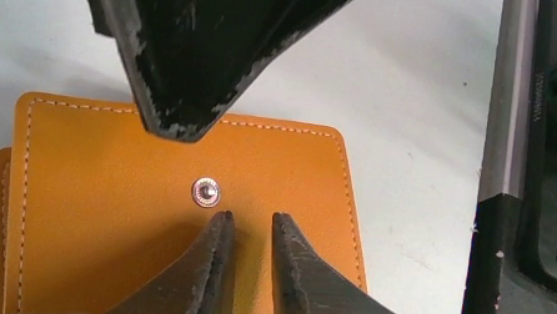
camera to the point at column 259, row 81 distance pls
Give it in cm.
20.6 cm
camera to the point at column 356, row 118 distance pls
Give it in cm.
22.4 cm
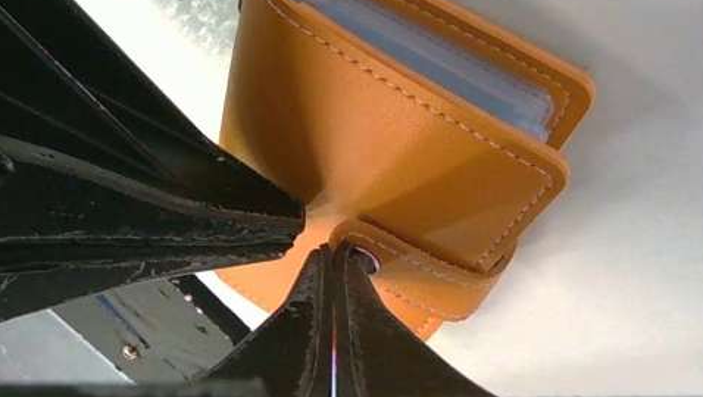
camera to the point at column 56, row 127 distance pls
Give it in cm.
11.3 cm
camera to the point at column 262, row 61 distance pls
Give it in cm.
13.0 cm
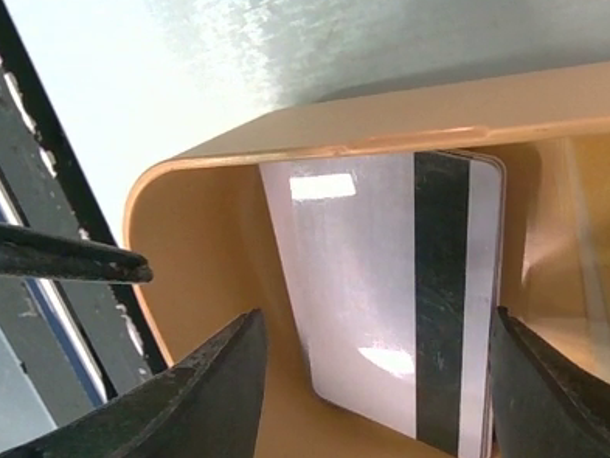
camera to the point at column 152, row 48 distance pls
Give it in cm.
19.8 cm
camera to the point at column 585, row 419 distance pls
Give it in cm.
8.2 cm
